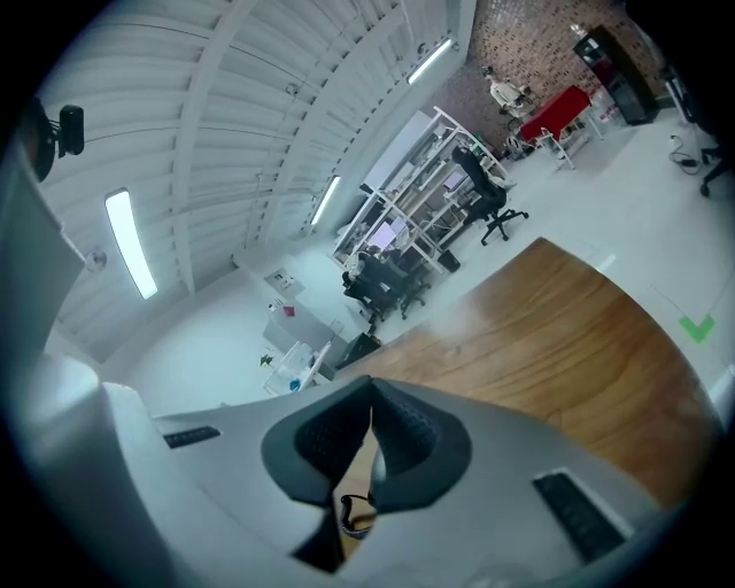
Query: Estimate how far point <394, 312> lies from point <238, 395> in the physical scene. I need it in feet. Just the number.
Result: 7.8
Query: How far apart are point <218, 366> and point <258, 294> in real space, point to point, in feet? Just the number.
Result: 3.6
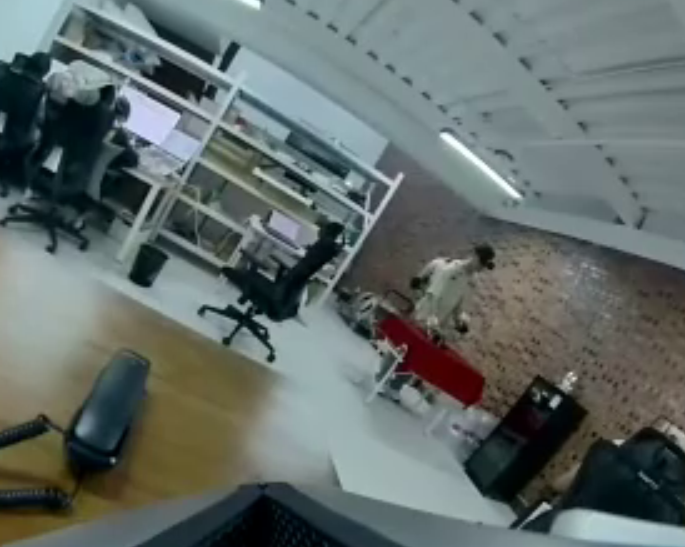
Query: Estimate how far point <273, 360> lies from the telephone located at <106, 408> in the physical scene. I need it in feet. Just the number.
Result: 6.9
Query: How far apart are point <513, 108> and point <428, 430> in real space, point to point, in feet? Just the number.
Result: 8.5
